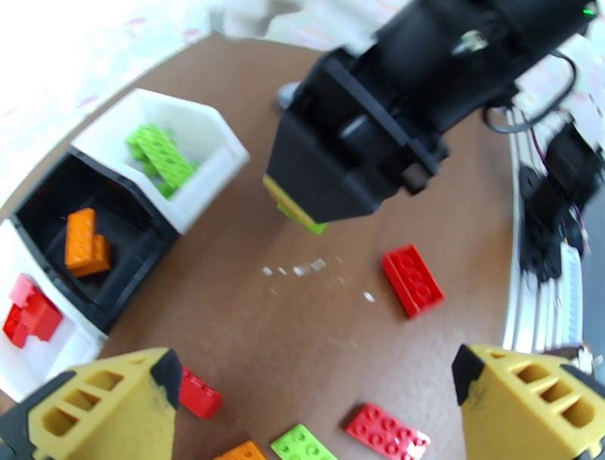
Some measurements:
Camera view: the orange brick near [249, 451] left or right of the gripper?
left
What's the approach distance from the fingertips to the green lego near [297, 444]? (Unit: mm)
~36 mm
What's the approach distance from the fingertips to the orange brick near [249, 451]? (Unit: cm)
~2.5 cm
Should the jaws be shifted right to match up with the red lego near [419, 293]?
yes
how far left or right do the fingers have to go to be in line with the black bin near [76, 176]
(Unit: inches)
11.0 in left
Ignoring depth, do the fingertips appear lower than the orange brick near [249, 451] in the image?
no
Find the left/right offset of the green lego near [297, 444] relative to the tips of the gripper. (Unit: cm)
1.1 cm left
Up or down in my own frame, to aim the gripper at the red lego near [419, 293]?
down
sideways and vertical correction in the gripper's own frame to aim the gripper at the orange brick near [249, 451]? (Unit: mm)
47 mm left; 152 mm down
